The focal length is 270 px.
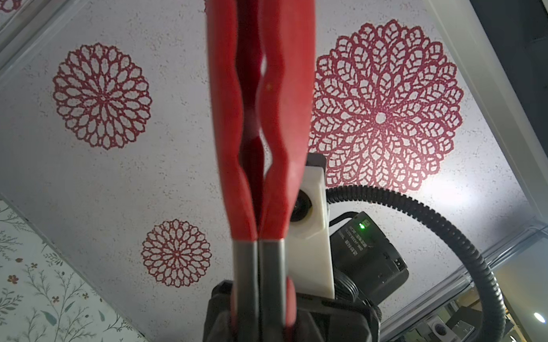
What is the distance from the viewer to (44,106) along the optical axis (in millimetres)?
562

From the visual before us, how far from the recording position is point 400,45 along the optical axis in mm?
592

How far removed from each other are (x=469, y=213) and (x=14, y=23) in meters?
1.06

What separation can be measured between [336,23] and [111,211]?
646 millimetres

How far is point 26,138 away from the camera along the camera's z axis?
573 millimetres

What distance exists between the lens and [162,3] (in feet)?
1.75

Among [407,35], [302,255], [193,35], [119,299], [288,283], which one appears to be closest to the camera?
[288,283]

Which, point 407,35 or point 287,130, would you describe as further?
point 407,35

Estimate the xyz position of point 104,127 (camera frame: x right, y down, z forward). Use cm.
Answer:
(-37.5, -9.1, 57.9)

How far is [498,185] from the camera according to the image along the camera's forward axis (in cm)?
66.9

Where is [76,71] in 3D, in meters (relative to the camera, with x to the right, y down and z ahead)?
(-0.415, -0.195, 0.551)

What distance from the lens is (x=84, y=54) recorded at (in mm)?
544

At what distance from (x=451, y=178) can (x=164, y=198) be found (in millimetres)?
693

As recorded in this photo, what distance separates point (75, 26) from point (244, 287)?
0.68m

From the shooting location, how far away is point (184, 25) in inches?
21.52

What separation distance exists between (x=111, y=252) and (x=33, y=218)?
0.618 ft

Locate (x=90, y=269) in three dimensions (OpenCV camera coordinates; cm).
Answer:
(-45.4, 22.9, 64.2)

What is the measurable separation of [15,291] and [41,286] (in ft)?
0.14

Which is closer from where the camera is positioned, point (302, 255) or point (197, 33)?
point (302, 255)

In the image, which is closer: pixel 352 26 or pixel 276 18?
pixel 276 18

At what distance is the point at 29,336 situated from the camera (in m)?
0.43

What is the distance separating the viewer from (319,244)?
158 mm

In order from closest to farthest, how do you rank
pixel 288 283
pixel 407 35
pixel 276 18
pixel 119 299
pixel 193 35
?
pixel 276 18
pixel 288 283
pixel 193 35
pixel 407 35
pixel 119 299
